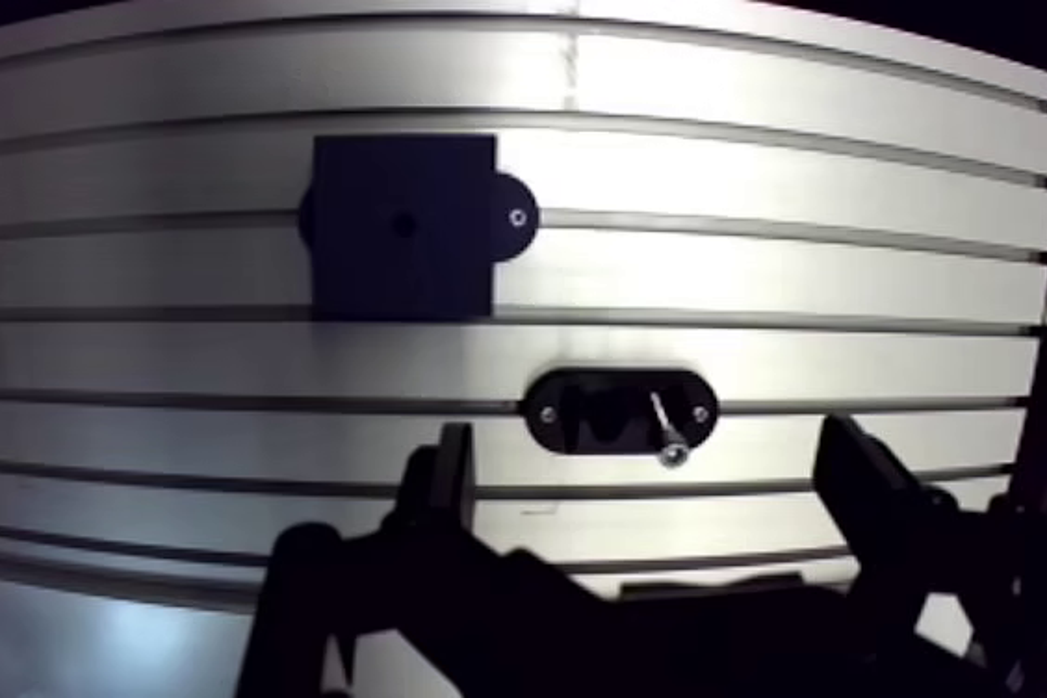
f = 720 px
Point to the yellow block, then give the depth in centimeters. I can't spot any yellow block.
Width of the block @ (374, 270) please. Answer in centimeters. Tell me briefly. 7.1 centimetres
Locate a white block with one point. I don't see the white block anywhere in the frame.
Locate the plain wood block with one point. The camera can't see the plain wood block from here.
